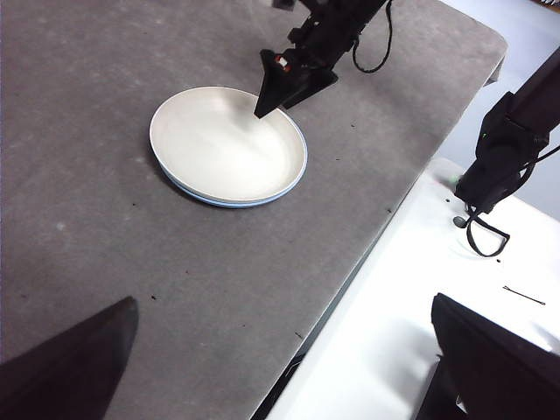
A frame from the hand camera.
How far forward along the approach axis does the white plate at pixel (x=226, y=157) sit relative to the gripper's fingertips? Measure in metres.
Around 0.421 metres to go.
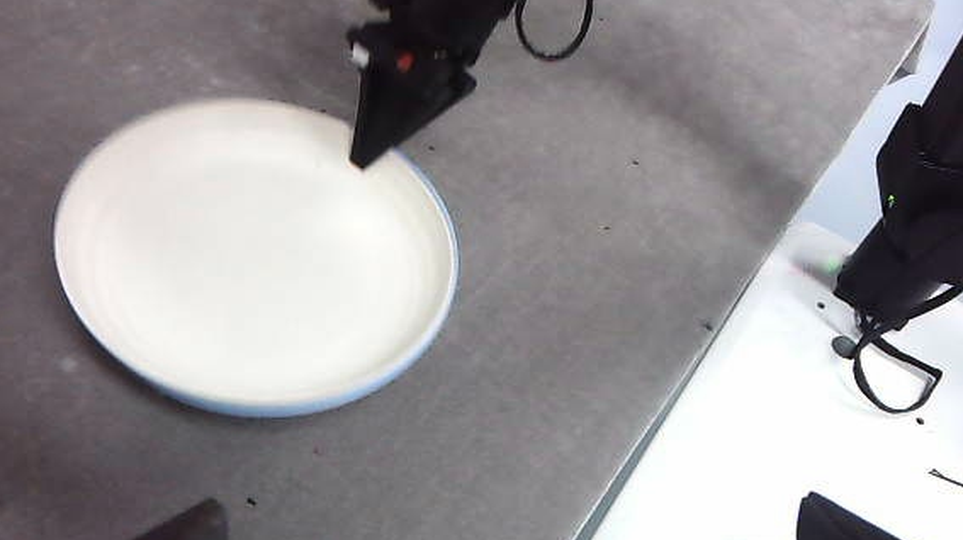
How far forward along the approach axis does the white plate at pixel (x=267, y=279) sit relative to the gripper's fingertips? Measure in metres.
Around 0.351 metres to go.
